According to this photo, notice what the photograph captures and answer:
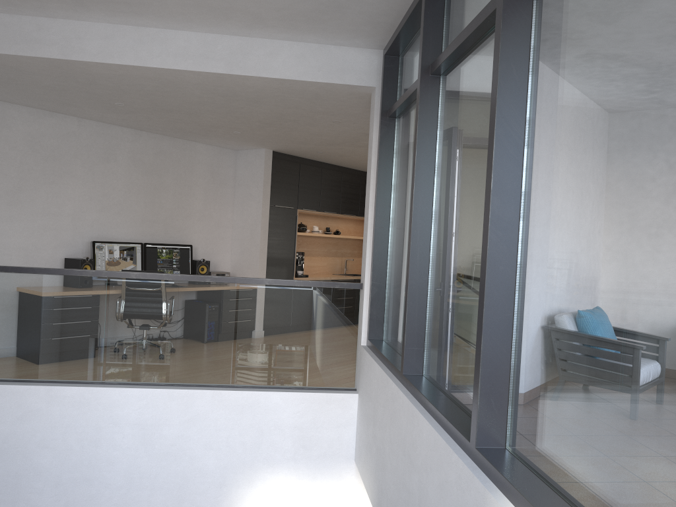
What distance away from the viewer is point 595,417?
1.69 m

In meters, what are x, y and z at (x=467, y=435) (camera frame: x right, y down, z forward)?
(0.53, 0.75, 2.42)

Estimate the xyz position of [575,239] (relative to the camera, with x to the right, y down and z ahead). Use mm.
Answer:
(754, -45, 1856)

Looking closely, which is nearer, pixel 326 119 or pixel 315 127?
pixel 326 119

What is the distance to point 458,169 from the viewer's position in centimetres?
306

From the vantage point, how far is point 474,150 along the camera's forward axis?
2837 millimetres

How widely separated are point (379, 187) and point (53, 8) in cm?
274

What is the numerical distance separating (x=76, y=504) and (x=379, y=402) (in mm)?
2567

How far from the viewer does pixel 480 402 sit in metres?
2.27

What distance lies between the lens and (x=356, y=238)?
421 inches

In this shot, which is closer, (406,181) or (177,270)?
(406,181)

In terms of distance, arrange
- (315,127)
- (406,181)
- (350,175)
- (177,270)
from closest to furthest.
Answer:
(406,181) < (315,127) < (177,270) < (350,175)

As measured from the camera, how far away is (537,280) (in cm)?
210

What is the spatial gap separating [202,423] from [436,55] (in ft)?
10.6

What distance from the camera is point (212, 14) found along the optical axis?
417 centimetres

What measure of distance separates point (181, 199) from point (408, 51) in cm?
452

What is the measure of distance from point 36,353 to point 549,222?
161 inches

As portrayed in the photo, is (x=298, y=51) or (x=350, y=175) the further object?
(x=350, y=175)

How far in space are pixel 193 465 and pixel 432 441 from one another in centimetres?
264

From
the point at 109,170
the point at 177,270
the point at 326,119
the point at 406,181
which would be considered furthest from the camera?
the point at 177,270

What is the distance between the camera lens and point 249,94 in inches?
206

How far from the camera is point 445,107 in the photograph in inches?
132

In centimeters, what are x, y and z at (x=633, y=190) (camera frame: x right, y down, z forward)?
(80, -17, 158)
